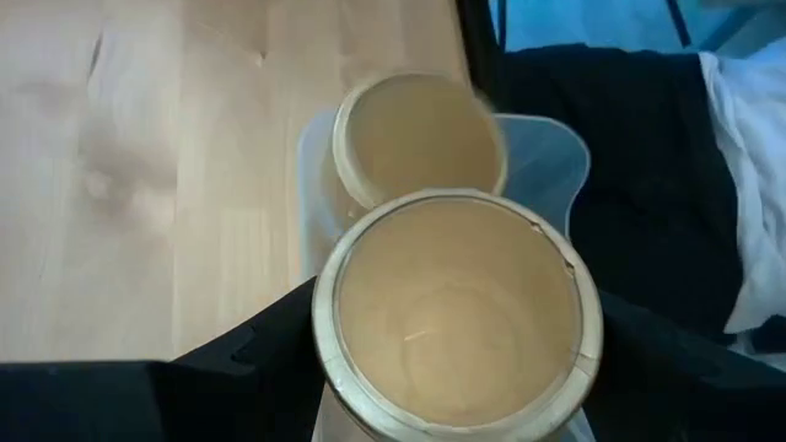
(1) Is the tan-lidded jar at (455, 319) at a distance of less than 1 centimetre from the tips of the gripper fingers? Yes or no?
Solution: no
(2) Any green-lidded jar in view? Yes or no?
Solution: no
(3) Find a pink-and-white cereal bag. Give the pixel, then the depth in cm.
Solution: not in frame
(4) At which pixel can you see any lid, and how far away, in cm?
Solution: (322, 322), 7.5 centimetres
